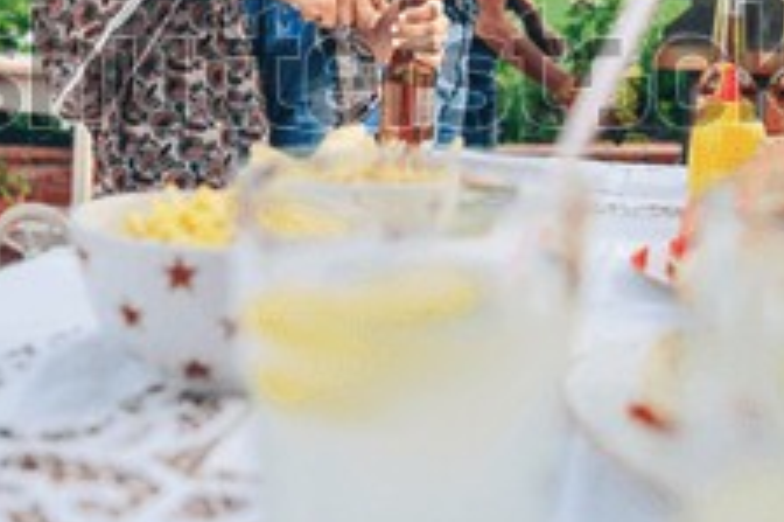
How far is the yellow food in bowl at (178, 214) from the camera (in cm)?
64.4
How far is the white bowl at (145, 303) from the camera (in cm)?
59.4
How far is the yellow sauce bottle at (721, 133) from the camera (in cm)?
102.3
